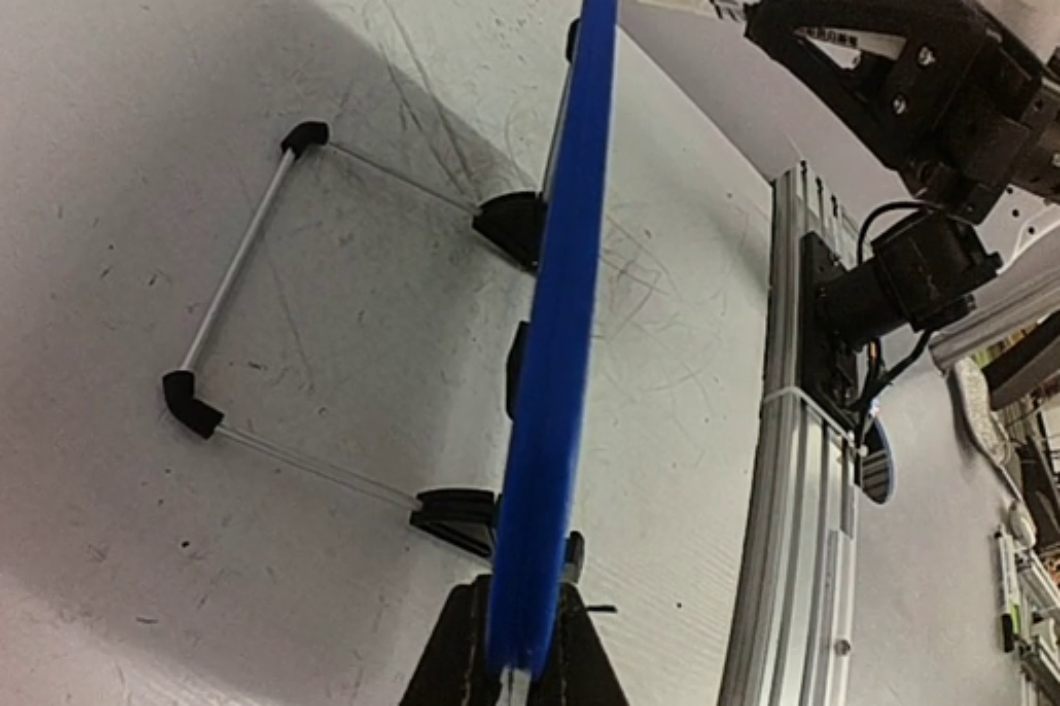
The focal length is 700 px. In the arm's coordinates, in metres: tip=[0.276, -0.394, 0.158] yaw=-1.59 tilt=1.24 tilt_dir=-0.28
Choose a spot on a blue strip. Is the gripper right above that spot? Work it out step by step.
Blue strip: pixel (569, 285)
Where the gripper would land: (228, 657)
Error right in the picture ≈ -0.026 m, after correcting for the viewing angle (in raw pixels, the point is right of the landing spot)
Error up in the picture ≈ 0.021 m
Picture right, in the arm's axes = (cos(yaw), sin(yaw)) = (cos(-1.59), sin(-1.59)) = (-0.019, -1.000)
Picture up, in the arm's axes = (-sin(yaw), cos(yaw)) = (1.000, -0.019)
Move = error right * picture right + error up * picture up = -0.026 * (-0.019, -1.000) + 0.021 * (1.000, -0.019) = (0.021, 0.026) m
Target = tip + move = (0.276, -0.394) + (0.021, 0.026) = (0.297, -0.368) m
Length of the move = sqrt(0.021^2 + 0.026^2) = 0.033 m
Lined up (within 0.02 m)? 0.033 >= 0.02, so no
